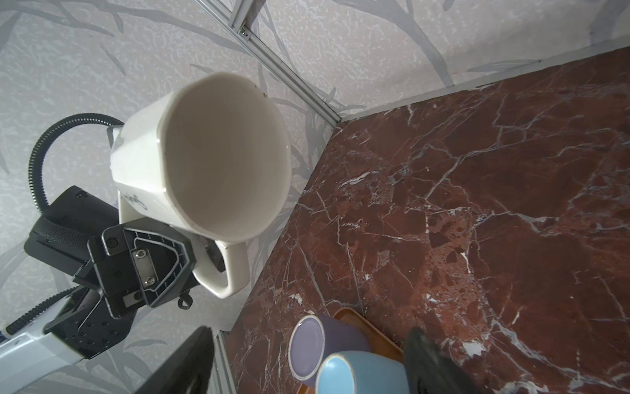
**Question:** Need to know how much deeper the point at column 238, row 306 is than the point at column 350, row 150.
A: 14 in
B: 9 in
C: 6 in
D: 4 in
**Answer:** D

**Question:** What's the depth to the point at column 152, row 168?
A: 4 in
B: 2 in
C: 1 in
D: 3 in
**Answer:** A

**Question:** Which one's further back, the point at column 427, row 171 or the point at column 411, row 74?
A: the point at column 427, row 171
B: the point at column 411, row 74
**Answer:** B

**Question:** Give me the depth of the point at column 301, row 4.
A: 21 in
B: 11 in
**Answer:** A

